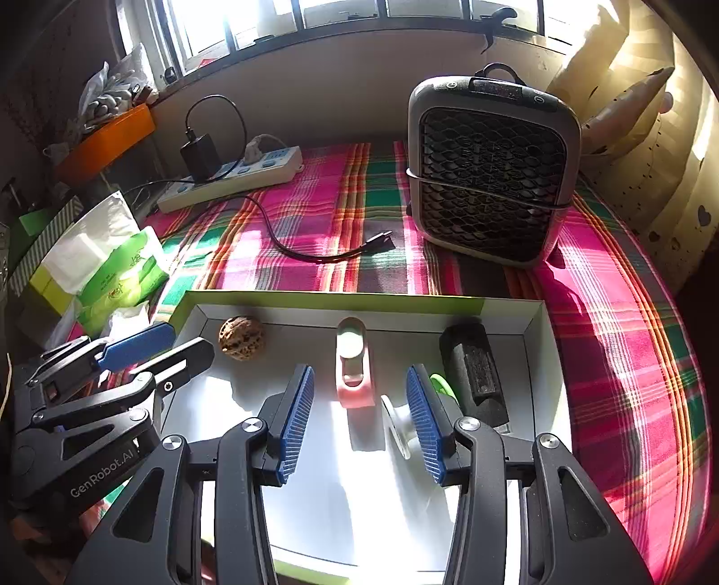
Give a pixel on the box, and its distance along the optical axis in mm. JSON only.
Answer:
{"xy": [538, 342], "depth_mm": 133}

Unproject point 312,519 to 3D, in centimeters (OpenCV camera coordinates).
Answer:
(-2.3, 11.1, 10.9)

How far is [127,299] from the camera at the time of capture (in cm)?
21.3

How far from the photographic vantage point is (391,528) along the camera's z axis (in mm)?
102

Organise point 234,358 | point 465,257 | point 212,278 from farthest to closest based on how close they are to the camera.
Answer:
1. point 212,278
2. point 465,257
3. point 234,358

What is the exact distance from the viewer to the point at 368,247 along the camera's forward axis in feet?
0.727

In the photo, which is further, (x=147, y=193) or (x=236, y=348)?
(x=147, y=193)

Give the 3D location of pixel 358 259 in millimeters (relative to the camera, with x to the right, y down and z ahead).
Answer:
(1, -33, 214)

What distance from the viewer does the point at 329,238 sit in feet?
0.787

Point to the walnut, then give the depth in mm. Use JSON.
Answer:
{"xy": [241, 338], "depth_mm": 157}

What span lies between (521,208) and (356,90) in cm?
37.7

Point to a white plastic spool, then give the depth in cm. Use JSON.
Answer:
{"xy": [400, 425], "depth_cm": 11.5}

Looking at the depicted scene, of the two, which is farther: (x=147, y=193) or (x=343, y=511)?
(x=147, y=193)

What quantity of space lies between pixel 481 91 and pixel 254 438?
0.192 metres

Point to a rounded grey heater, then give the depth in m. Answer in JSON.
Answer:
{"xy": [489, 171], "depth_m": 0.141}

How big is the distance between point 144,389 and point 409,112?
209mm

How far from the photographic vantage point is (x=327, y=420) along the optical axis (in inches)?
5.62

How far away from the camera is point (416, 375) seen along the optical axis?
0.354 ft

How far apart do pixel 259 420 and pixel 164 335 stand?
110 millimetres

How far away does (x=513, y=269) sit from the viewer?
0.188 meters

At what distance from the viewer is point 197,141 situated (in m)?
0.303
